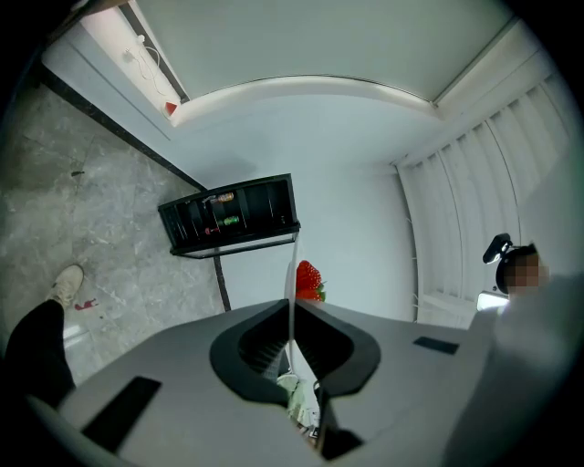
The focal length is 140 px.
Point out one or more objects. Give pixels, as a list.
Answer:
- plate (291, 283)
- strawberry (308, 280)

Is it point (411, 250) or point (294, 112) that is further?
point (411, 250)

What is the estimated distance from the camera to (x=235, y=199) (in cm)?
106.3

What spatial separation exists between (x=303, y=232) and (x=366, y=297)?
115.5 centimetres

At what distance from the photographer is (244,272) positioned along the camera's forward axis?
1565 mm

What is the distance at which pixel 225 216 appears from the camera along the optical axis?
1.105m

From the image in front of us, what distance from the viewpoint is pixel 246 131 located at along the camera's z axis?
84.9 cm

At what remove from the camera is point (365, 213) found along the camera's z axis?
5.274ft

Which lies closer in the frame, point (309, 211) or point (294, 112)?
point (294, 112)

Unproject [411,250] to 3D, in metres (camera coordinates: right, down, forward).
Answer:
(1.678, 0.239, 1.555)

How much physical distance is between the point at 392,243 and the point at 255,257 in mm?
1762

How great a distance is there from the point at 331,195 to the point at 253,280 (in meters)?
1.401

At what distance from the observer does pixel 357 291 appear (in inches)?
60.13

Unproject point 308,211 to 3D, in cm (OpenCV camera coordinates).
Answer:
(20.7, -26.5, 162.1)

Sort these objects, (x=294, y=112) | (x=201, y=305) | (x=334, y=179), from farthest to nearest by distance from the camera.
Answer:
(x=334, y=179) → (x=201, y=305) → (x=294, y=112)

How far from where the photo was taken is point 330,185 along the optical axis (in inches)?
64.73

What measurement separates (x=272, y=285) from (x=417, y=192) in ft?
7.738

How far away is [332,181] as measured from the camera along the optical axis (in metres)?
1.649
